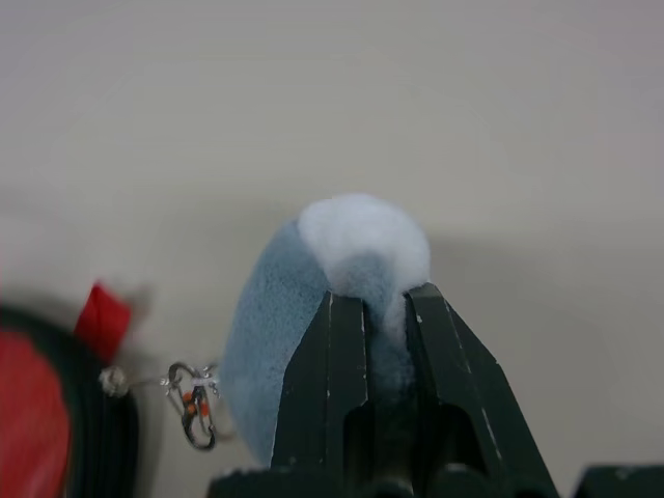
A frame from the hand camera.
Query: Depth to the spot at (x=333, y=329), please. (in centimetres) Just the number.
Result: 7.2
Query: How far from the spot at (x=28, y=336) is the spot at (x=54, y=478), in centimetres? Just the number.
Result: 5.5
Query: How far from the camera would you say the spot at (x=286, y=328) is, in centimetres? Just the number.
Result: 9.5
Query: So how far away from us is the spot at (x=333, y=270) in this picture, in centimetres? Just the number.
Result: 8.6
